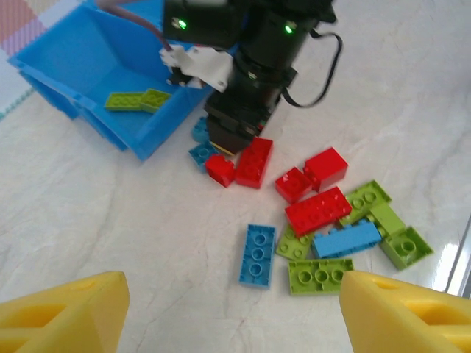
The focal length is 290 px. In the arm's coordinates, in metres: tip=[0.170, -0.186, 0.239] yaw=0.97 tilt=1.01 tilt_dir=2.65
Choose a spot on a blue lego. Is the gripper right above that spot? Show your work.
Blue lego: at (259, 249)
Where the gripper would land: (271, 330)
Error right in the picture ≈ -0.006 m
Error up in the picture ≈ 0.075 m
Picture right, in the arm's axes = (cos(yaw), sin(yaw)) = (cos(0.97), sin(0.97)) = (0.565, 0.825)
Picture up, in the arm's axes = (-sin(yaw), cos(yaw)) = (-0.825, 0.565)
Move = error right × picture right + error up × picture up = -0.006 × (0.565, 0.825) + 0.075 × (-0.825, 0.565) = (-0.065, 0.037) m
Goal = tip + move = (0.170, -0.186) + (-0.065, 0.037) = (0.105, -0.149) m
Length of the move = √((-0.065)² + 0.037²) = 0.075 m
Lined up (within 0.02 m)? 0.075 ≥ 0.02, so no
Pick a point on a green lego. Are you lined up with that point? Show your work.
Green lego: at (313, 277)
Where the gripper would land: (271, 330)
Error right in the picture ≈ 0.046 m
Error up in the picture ≈ 0.045 m
Picture right, in the arm's axes = (cos(yaw), sin(yaw)) = (cos(0.97), sin(0.97)) = (0.565, 0.825)
Picture up, in the arm's axes = (-sin(yaw), cos(yaw)) = (-0.825, 0.565)
Move = error right × picture right + error up × picture up = 0.046 × (0.565, 0.825) + 0.045 × (-0.825, 0.565) = (-0.011, 0.063) m
Goal = tip + move = (0.170, -0.186) + (-0.011, 0.063) = (0.159, -0.123) m
Length of the move = √((-0.011)² + 0.063²) = 0.064 m
Lined up (within 0.02 m)? 0.064 ≥ 0.02, so no
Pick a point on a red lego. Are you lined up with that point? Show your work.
Red lego: at (326, 168)
Where the gripper would land: (271, 330)
Error right in the picture ≈ 0.076 m
Error up in the picture ≈ 0.160 m
Picture right, in the arm's axes = (cos(yaw), sin(yaw)) = (cos(0.97), sin(0.97)) = (0.565, 0.825)
Picture up, in the arm's axes = (-sin(yaw), cos(yaw)) = (-0.825, 0.565)
Move = error right × picture right + error up × picture up = 0.076 × (0.565, 0.825) + 0.160 × (-0.825, 0.565) = (-0.089, 0.153) m
Goal = tip + move = (0.170, -0.186) + (-0.089, 0.153) = (0.081, -0.033) m
Length of the move = √((-0.089)² + 0.153²) = 0.177 m
Lined up (within 0.02 m)? 0.177 ≥ 0.02, so no
